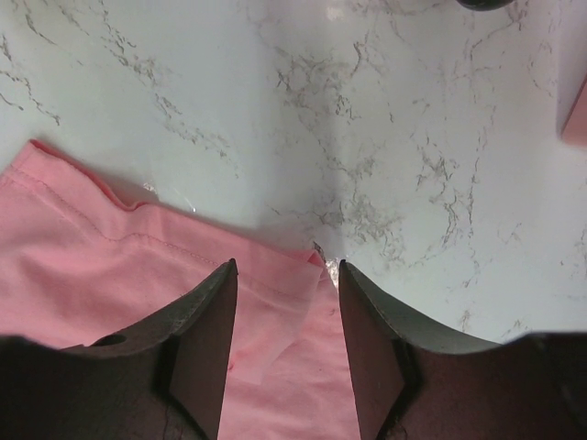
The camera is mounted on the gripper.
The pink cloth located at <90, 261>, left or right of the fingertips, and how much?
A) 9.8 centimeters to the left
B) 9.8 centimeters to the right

A) 9.8 centimeters to the left

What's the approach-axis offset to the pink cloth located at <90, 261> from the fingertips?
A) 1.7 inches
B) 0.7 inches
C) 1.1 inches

B) 0.7 inches

